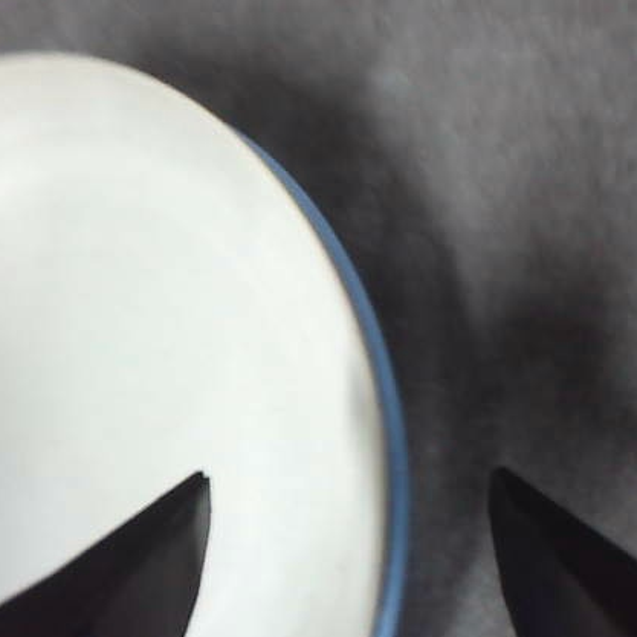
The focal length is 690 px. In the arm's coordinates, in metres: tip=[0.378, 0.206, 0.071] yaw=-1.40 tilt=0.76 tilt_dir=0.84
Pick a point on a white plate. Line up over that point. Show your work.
White plate: at (75, 361)
Where the gripper would land: (384, 491)
Offset right in the picture ≈ -0.104 m
Offset up in the picture ≈ 0.034 m
Picture right, in the arm's axes = (cos(yaw), sin(yaw)) = (cos(-1.40), sin(-1.40)) = (0.170, -0.985)
Picture up, in the arm's axes = (-sin(yaw), cos(yaw)) = (0.985, 0.170)
Move = offset right × picture right + offset up × picture up = -0.104 × (0.170, -0.985) + 0.034 × (0.985, 0.170) = (0.016, 0.108) m
Target = tip + move = (0.378, 0.206) + (0.016, 0.108) = (0.394, 0.314) m
Length of the move = √(0.016² + 0.108²) = 0.109 m
Lined up before the move (within 0.02 m)? 0.109 ≥ 0.02, so no
